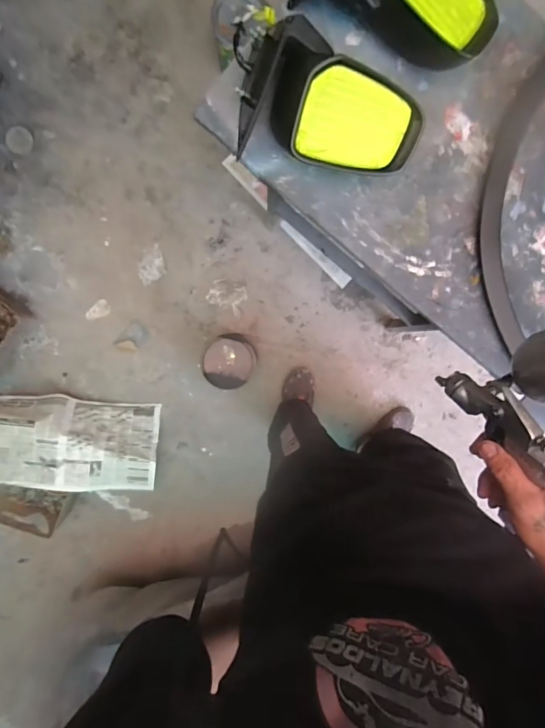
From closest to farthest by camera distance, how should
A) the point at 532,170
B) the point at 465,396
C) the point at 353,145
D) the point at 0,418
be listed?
1. the point at 465,396
2. the point at 353,145
3. the point at 532,170
4. the point at 0,418

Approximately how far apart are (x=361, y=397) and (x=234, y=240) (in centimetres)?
68.6

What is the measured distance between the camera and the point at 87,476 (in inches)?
48.31

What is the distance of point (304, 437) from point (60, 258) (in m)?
1.04

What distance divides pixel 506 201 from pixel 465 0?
318 mm

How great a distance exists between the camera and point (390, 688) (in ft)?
0.63

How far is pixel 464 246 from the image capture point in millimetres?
726

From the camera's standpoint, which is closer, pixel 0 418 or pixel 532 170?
pixel 532 170

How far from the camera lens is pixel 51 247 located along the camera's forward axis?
1263 mm

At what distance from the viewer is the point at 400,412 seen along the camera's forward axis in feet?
4.46

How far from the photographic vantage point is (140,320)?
129.7 cm

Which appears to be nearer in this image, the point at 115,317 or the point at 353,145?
the point at 353,145

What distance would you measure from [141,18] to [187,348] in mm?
993

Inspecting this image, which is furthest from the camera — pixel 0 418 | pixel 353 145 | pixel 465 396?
pixel 0 418

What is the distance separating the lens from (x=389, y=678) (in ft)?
0.65

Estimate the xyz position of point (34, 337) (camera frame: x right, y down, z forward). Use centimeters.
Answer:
(-76.0, -8.5, 127.6)

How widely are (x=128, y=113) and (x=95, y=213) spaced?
0.32 metres

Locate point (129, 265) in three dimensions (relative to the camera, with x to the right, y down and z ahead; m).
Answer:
(-0.464, -0.321, 1.289)

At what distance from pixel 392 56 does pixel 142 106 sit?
0.84m

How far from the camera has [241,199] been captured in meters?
1.29

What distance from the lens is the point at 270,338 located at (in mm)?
1301

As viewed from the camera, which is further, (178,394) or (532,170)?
(178,394)

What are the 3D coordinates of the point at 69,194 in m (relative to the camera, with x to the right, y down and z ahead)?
(-0.633, -0.529, 1.245)
